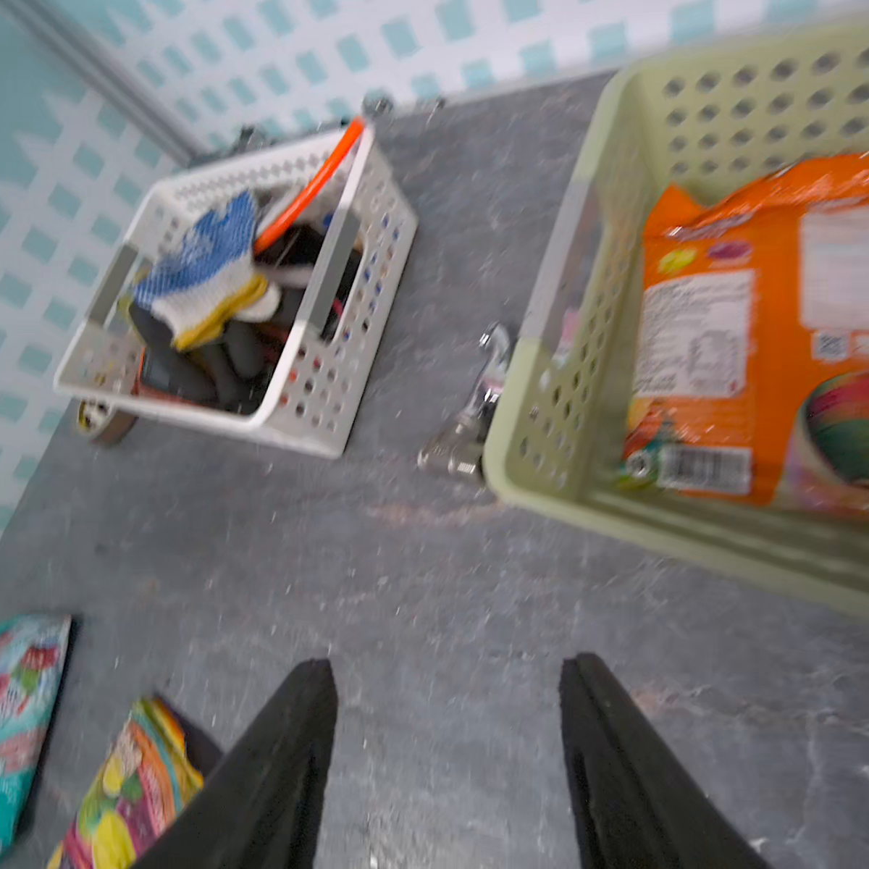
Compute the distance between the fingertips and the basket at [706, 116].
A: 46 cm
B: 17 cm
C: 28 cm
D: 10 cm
C
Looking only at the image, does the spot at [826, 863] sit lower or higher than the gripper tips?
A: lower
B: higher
A
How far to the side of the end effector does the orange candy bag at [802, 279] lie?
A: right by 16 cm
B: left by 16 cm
A
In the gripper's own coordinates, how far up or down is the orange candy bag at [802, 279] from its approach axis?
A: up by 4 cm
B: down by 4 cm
A
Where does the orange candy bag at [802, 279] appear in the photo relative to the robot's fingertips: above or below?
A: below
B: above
B
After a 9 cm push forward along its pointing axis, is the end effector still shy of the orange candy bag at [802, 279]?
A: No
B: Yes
B
